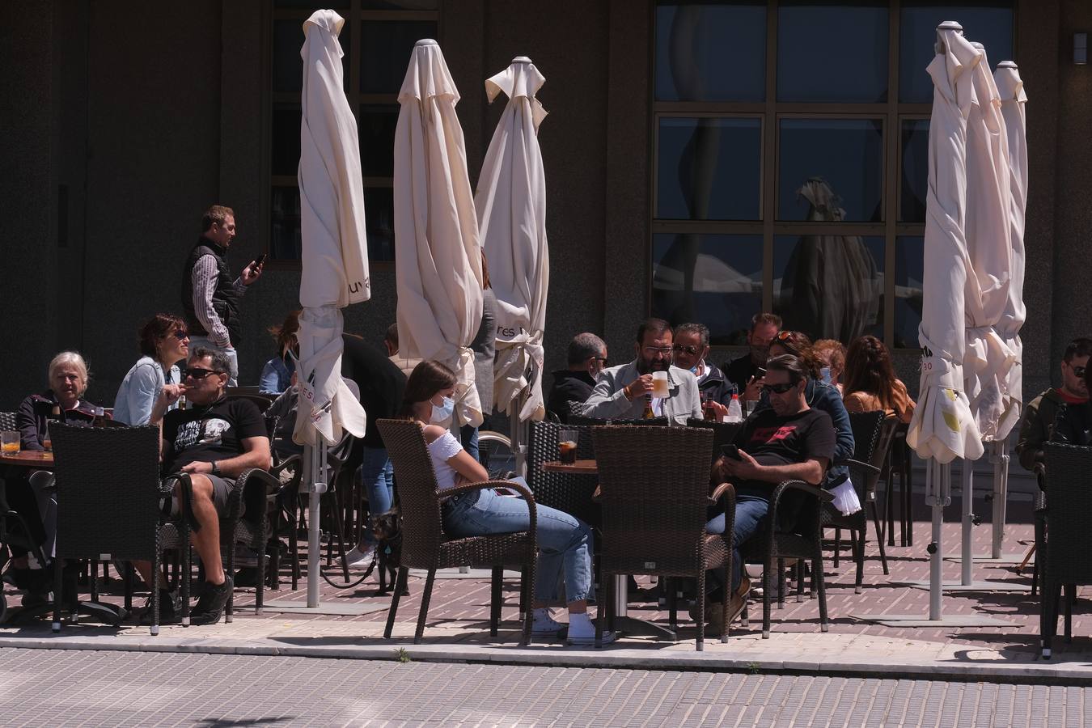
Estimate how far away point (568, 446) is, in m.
15.586
